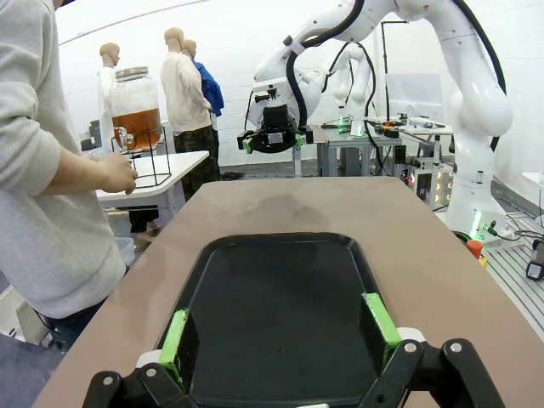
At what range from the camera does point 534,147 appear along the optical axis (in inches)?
84.40

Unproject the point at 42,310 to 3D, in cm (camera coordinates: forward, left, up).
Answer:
(41.4, 42.6, -15.9)

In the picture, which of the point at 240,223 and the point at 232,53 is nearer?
the point at 240,223

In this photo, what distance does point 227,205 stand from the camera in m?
0.713

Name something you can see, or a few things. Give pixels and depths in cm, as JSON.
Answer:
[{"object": "tray", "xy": [276, 297], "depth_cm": 41.2}, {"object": "jar", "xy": [136, 102], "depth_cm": 79.0}]

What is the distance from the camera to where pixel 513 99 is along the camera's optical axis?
2.303 metres

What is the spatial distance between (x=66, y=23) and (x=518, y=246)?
4980 mm

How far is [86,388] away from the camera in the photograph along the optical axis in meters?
0.251

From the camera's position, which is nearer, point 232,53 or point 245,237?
point 245,237

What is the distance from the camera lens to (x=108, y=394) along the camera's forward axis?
0.090 m

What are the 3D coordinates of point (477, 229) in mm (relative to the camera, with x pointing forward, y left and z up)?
(696, -525, -21)

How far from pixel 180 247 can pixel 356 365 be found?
372 mm

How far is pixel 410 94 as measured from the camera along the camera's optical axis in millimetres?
2258

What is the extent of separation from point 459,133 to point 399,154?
5.783 ft

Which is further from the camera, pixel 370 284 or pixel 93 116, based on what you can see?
pixel 93 116

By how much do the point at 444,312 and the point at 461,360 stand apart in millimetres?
313

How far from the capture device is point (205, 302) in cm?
39.6

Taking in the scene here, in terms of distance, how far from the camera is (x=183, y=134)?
6.983 ft
